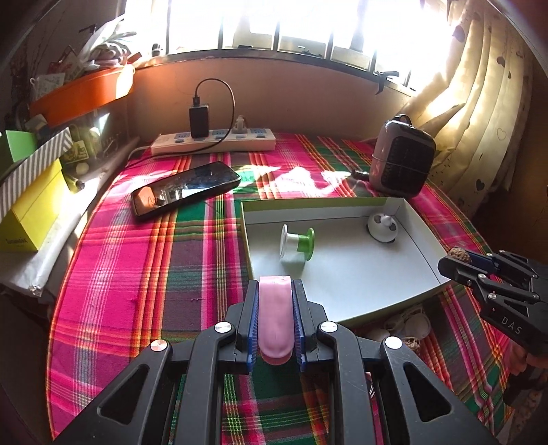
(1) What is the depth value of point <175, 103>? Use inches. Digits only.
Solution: 17
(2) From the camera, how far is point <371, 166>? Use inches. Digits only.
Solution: 13
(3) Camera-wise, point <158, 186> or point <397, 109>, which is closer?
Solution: point <158, 186>
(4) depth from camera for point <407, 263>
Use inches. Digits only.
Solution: 9
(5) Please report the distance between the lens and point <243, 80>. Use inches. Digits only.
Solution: 16
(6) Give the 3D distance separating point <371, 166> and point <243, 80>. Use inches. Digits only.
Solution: 15
